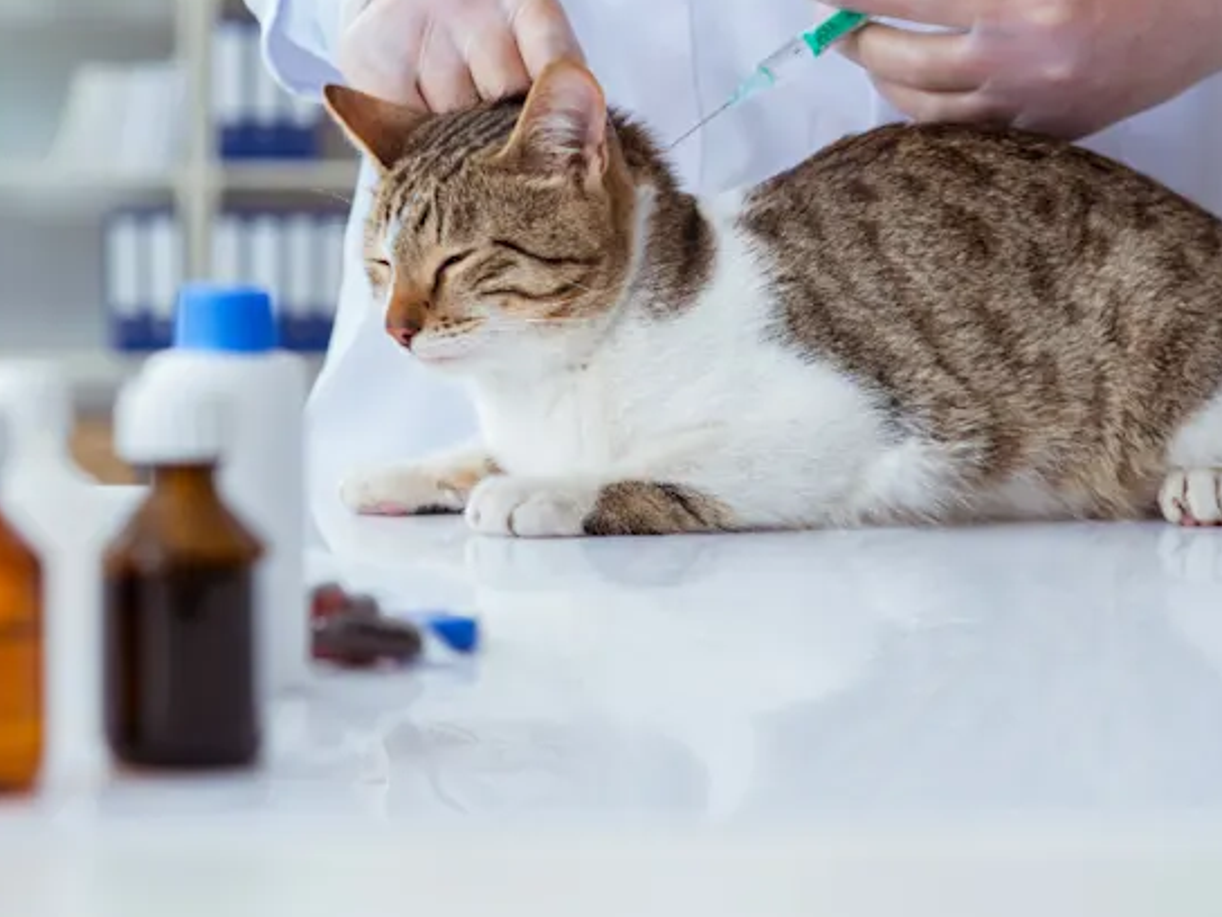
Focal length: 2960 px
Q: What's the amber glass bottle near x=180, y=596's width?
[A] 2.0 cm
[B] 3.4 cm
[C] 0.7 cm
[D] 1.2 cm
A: B
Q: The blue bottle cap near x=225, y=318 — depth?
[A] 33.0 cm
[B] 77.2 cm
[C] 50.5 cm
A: B
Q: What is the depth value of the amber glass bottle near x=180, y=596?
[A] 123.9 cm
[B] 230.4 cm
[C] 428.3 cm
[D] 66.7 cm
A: D
